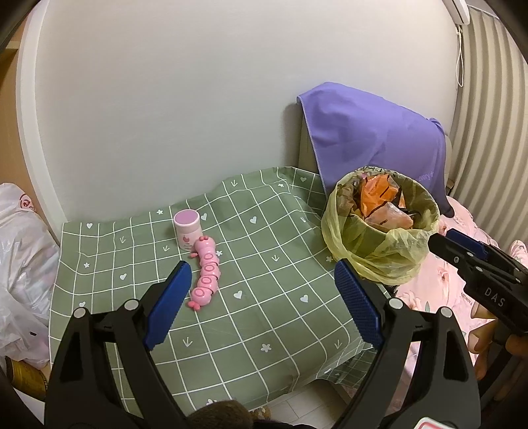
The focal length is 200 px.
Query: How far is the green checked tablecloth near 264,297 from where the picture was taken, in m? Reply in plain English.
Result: Looking through the camera, the green checked tablecloth near 264,297 is about 0.294 meters away.
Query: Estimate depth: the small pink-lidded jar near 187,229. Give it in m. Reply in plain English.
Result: The z-distance from the camera to the small pink-lidded jar near 187,229 is 0.333 meters.
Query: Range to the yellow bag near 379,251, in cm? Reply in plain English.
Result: Looking through the camera, the yellow bag near 379,251 is about 30.6 centimeters away.
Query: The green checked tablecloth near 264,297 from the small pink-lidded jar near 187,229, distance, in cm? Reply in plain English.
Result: The distance separating the green checked tablecloth near 264,297 and the small pink-lidded jar near 187,229 is roughly 17.1 centimeters.
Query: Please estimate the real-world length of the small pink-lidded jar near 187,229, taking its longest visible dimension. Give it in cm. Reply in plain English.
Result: The longest visible dimension of the small pink-lidded jar near 187,229 is 7.7 centimeters.
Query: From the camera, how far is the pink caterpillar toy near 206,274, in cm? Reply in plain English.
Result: The pink caterpillar toy near 206,274 appears at a camera distance of 29.8 centimeters.
